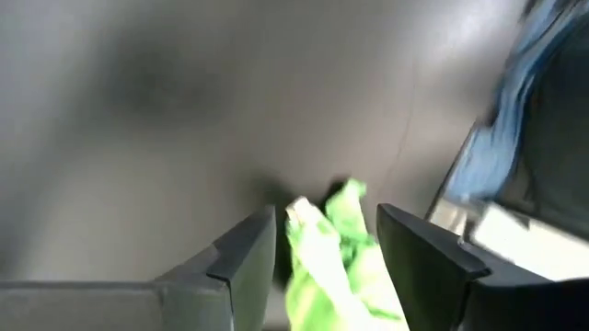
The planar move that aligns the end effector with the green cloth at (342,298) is 1.4 centimeters to the right and 6.5 centimeters down.
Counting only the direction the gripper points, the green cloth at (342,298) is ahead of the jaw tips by 2.9 centimeters.
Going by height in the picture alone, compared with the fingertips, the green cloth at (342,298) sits lower.
